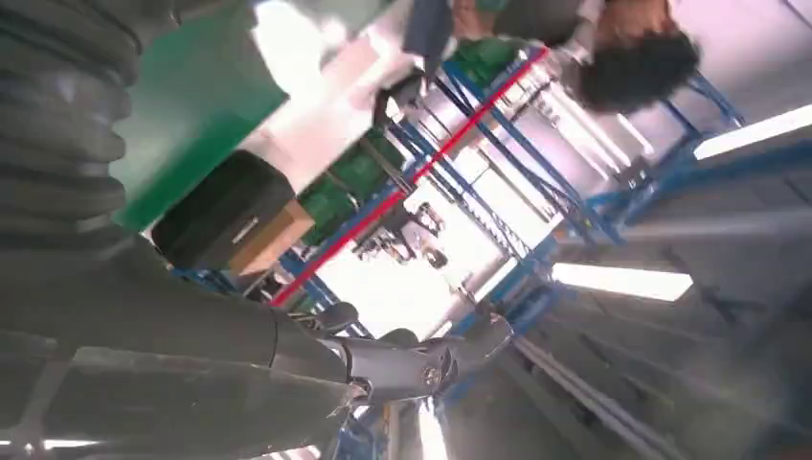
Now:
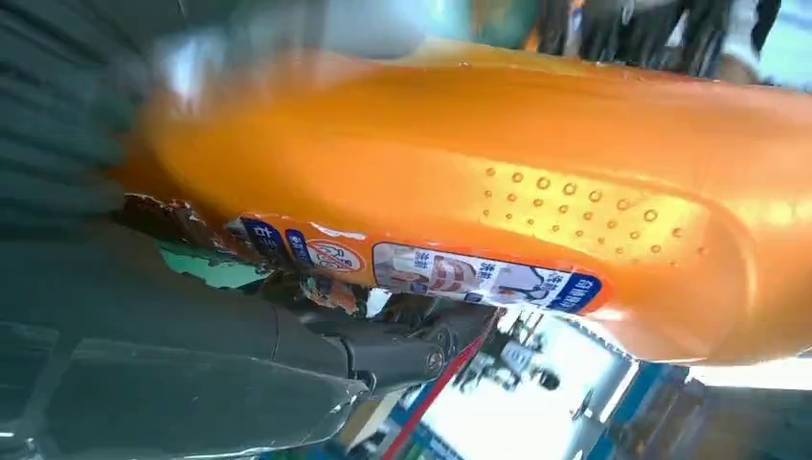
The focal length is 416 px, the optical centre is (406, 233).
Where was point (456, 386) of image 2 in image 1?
[355, 252]
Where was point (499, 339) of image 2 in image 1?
[401, 217]
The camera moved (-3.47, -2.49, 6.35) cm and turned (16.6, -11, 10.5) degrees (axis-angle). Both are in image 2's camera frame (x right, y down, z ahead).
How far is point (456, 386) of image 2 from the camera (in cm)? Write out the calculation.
Match in image 1: (355, 252)
Lens distortion: small
Corrected for the turn = (355, 252) rotated by (-16.6, 11, -10.5) degrees = (451, 379)
Disparity in y = 379 - 386 = -7 px, too small to triangulate
Depth by eye ≈ 346.0 cm
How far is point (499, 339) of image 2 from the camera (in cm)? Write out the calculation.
Match in image 1: (401, 217)
Lens distortion: small
Corrected for the turn = (401, 217) rotated by (-16.6, 11, -10.5) degrees = (491, 334)
Disparity in x = 491 - 499 = -8 px, too small to triangulate
Depth by eye ≈ 331.6 cm
